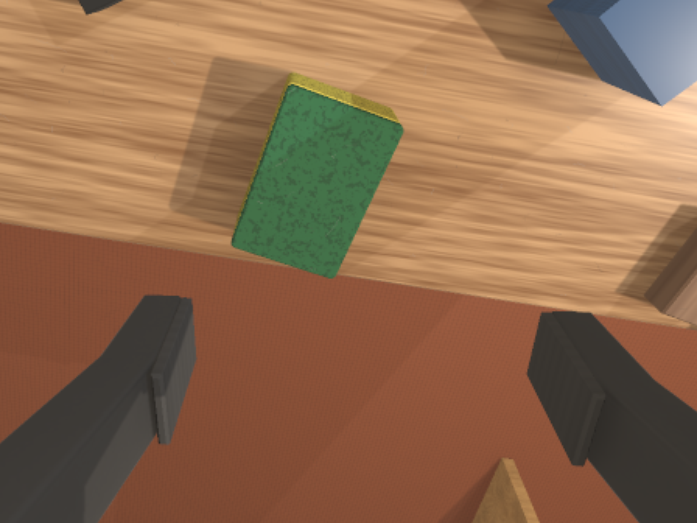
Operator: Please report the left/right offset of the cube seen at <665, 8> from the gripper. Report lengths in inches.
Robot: 4.8 in right to line up with the cube seen at <665, 8>.
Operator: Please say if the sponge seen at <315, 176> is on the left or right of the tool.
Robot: left
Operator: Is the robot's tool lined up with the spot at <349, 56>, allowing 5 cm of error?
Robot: yes
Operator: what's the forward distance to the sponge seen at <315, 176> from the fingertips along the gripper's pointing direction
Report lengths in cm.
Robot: Approx. 15.2 cm.
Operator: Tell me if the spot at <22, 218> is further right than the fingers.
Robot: no
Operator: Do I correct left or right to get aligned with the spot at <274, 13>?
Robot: Confirmed: left.
